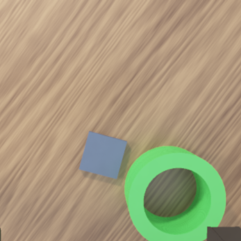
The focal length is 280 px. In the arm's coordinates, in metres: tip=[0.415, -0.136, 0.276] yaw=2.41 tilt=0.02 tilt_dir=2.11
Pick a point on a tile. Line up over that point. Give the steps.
Tile: pixel (103, 155)
Spot straight below the gripper: (101, 154)
Offset right in the picture ≈ 0.002 m
Offset up in the picture ≈ -0.001 m
Picture right, in the arm's axes = (cos(yaw), sin(yaw)) = (cos(2.41), sin(2.41)) = (-0.744, 0.668)
Picture up, in the arm's axes = (-sin(yaw), cos(yaw)) = (-0.668, -0.744)
Move = offset right × picture right + offset up × picture up = 0.002 × (-0.744, 0.668) + (-0.001) × (-0.668, -0.744) = (-0.001, 0.002) m
Target = tip + move = (0.415, -0.136) + (-0.001, 0.002) = (0.414, -0.134) m
Length of the move = √((-0.001)² + 0.002²) = 0.002 m
Lined up already (within 0.02 m)? 0.002 < 0.02, so yes
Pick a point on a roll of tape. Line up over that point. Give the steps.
Roll of tape: pixel (189, 219)
Spot straight below the gripper: (101, 154)
Offset right in the picture ≈ 0.106 m
Offset up in the picture ≈ -0.077 m
Picture right, in the arm's axes = (cos(yaw), sin(yaw)) = (cos(2.41), sin(2.41)) = (-0.744, 0.668)
Picture up, in the arm's axes = (-sin(yaw), cos(yaw)) = (-0.668, -0.744)
Move = offset right × picture right + offset up × picture up = 0.106 × (-0.744, 0.668) + (-0.077) × (-0.668, -0.744) = (-0.027, 0.128) m
Target = tip + move = (0.415, -0.136) + (-0.027, 0.128) = (0.388, -0.008) m
Length of the move = √((-0.027)² + 0.128²) = 0.131 m
Lined up already (within 0.02 m)? 0.131 ≥ 0.02, so no
